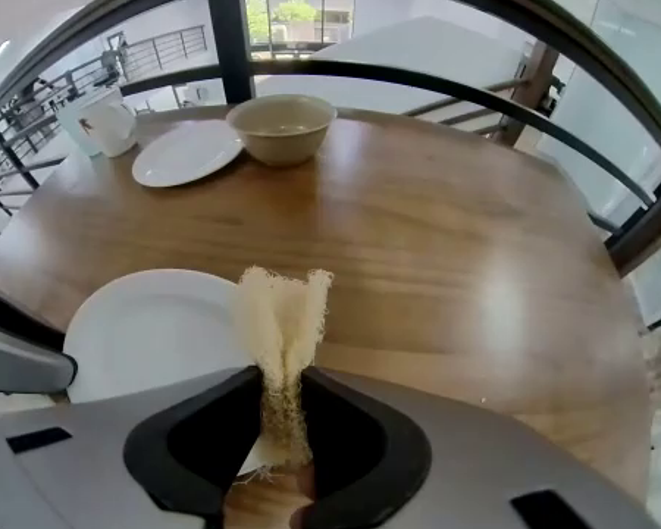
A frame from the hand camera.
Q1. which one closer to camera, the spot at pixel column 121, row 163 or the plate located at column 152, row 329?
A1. It looks like the plate located at column 152, row 329 is nearer.

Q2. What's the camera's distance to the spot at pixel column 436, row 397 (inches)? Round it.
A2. Roughly 5 inches from the viewpoint.

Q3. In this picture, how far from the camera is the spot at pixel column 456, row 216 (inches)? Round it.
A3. Somewhere near 8 inches.

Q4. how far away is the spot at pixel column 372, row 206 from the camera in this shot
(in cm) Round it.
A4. 21 centimeters or so.

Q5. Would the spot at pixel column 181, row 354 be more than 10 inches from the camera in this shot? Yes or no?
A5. no

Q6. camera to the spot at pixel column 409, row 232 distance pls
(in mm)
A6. Around 195 millimeters.

